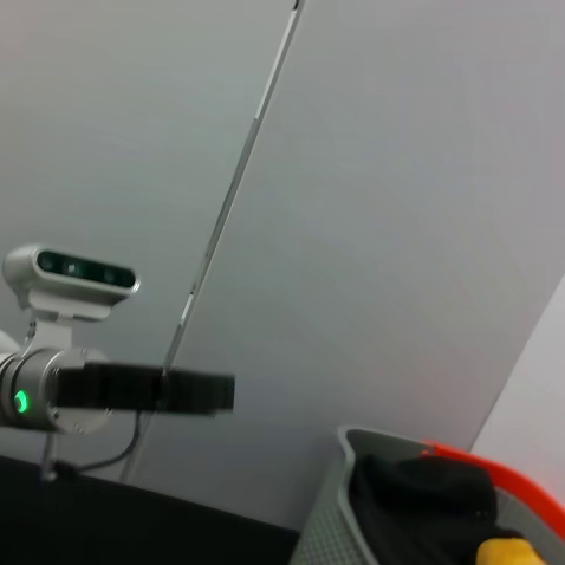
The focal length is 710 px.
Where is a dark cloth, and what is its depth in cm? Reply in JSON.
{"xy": [426, 511], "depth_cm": 65.0}
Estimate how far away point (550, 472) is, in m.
0.773
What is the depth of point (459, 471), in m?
0.653
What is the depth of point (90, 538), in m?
0.738
